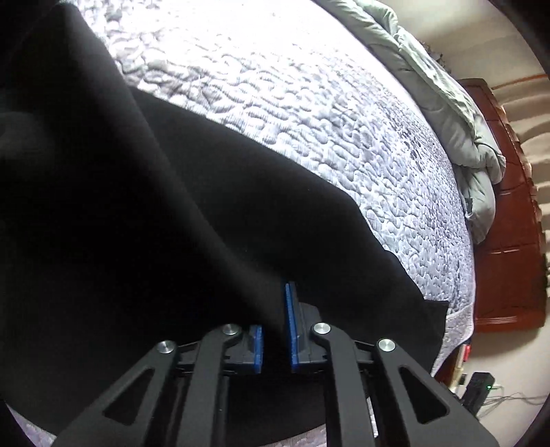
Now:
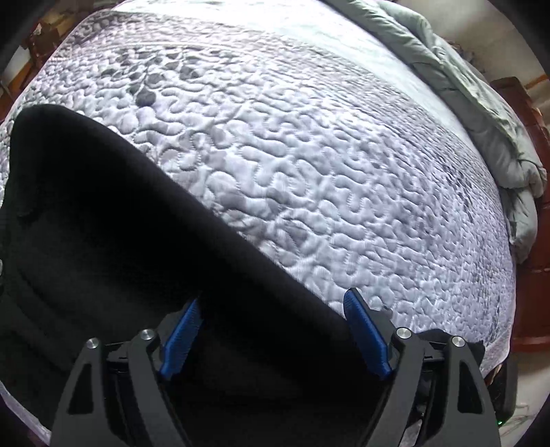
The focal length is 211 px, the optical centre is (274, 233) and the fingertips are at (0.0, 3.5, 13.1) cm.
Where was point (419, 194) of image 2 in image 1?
[354, 113]
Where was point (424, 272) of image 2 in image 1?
[365, 180]
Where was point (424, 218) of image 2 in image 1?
[360, 133]
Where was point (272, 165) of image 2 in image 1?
[201, 54]
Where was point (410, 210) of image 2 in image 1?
[343, 120]
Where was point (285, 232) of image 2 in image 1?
[198, 91]
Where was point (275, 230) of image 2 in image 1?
[189, 88]
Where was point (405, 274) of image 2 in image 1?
[339, 170]
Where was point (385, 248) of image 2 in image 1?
[311, 135]
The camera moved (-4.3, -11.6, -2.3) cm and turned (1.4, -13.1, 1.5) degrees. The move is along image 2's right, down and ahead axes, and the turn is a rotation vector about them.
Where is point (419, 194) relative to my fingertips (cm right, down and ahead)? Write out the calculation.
Match in image 1: (354, 113)
Lens distortion: too large to triangulate
Depth ~ 25.6 cm
Right of the camera ~ 21.6 cm
Down from the camera ~ -5.8 cm
From the fingertips = (right, down, depth) - fingertips = (21.6, -5.8, 25.6) - (0.0, 3.5, 13.1) = (21.6, -9.3, 12.5) cm
Between the fingers? no
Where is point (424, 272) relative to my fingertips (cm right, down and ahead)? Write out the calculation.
Match in image 1: (365, 180)
Lens distortion: too large to triangulate
Depth ~ 23.2 cm
Right of the camera ~ 20.4 cm
Down from the camera ~ 5.3 cm
From the fingertips = (right, down, depth) - fingertips = (20.4, 5.3, 23.2) - (0.0, 3.5, 13.1) = (20.4, 1.8, 10.1) cm
Between the fingers? no
